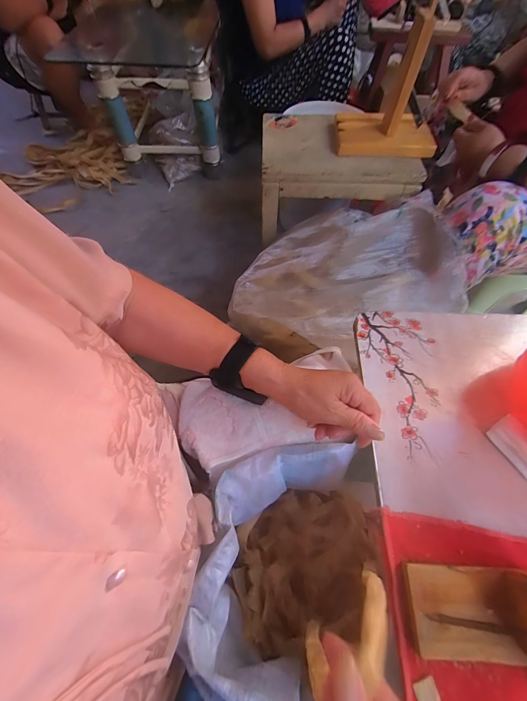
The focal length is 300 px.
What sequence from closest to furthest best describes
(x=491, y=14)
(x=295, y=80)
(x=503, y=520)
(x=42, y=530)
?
1. (x=42, y=530)
2. (x=503, y=520)
3. (x=295, y=80)
4. (x=491, y=14)

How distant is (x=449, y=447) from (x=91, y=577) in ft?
1.135

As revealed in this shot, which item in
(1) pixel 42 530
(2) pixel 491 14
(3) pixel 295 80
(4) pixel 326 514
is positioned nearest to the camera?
(1) pixel 42 530

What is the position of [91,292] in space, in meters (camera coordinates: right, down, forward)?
(-0.145, -0.050, 0.257)

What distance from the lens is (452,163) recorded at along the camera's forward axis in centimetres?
83.6

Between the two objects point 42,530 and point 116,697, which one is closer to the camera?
point 42,530

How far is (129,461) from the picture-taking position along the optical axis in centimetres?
20.3

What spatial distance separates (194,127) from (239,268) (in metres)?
0.691

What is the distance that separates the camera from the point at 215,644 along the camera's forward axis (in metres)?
0.349

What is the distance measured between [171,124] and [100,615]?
1557 millimetres

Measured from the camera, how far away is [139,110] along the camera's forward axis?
1669mm

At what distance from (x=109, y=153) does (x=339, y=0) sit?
1.131 m

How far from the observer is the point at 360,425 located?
12.30 inches

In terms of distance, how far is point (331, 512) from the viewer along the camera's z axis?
1.650 ft

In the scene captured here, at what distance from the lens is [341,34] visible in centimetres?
94.7

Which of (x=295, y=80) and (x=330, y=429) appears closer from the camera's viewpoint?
(x=330, y=429)

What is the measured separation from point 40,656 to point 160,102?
170.2 cm

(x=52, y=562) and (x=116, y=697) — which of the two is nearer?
(x=52, y=562)

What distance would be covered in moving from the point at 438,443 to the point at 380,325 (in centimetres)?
16.4

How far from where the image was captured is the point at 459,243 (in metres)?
0.601

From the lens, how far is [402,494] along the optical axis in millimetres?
324

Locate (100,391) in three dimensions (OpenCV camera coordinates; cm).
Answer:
(-10.0, 2.4, 19.3)

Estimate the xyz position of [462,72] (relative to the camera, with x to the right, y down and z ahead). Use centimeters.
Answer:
(46.0, -64.6, 64.7)
